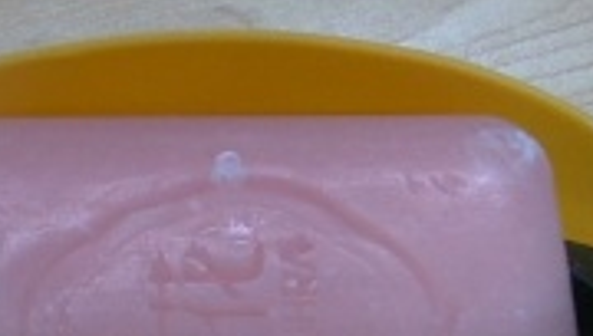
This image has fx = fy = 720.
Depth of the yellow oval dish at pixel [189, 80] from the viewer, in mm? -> 79 mm.
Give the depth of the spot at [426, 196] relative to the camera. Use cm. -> 8.0 cm.
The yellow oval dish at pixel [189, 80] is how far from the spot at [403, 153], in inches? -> 1.0 in.
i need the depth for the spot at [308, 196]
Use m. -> 0.076 m.
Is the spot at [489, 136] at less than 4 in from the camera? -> Yes.
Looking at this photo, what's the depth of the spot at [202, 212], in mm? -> 73 mm.
